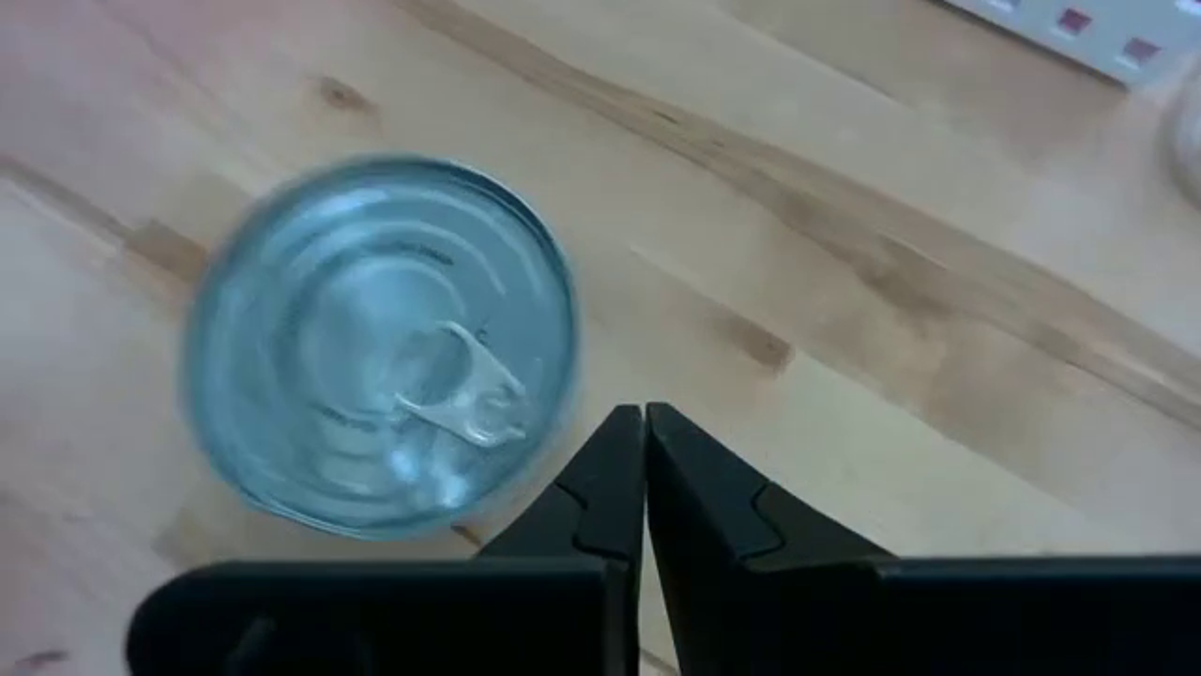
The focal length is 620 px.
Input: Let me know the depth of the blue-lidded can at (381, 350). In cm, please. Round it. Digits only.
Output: 14
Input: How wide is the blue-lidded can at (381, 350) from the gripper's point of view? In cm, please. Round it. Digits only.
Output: 8
